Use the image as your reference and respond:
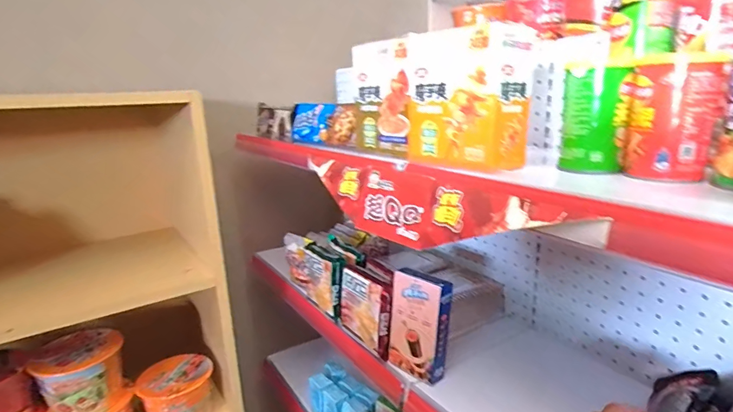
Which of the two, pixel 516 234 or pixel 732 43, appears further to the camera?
pixel 516 234

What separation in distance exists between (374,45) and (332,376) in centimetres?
74.4

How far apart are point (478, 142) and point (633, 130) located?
0.148 m

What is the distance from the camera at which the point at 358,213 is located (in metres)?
0.559

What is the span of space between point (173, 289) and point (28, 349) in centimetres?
30.1

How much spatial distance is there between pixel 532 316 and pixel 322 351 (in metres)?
0.688

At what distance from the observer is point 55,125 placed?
0.944 metres

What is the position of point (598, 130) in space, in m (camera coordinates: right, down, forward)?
(0.234, -0.076, 0.422)

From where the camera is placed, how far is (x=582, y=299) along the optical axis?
681 millimetres

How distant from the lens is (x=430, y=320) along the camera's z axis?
0.593m

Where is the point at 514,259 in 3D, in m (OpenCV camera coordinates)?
(0.277, 0.099, 0.784)

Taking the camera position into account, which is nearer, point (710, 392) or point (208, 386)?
point (710, 392)

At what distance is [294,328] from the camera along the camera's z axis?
131.6cm

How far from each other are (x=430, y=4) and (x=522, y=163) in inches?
46.48

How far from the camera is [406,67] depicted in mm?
517

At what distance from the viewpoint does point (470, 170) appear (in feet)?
1.475

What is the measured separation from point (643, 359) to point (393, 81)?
54.6 cm

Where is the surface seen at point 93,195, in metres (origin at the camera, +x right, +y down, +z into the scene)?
(-0.757, -0.028, 1.220)

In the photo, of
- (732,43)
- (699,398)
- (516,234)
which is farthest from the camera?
(516,234)

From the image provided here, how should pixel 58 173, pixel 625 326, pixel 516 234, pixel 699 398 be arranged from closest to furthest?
1. pixel 699 398
2. pixel 625 326
3. pixel 516 234
4. pixel 58 173

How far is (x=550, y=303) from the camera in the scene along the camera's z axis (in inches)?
29.04

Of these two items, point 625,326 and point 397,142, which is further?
point 625,326

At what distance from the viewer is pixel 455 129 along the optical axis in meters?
0.458
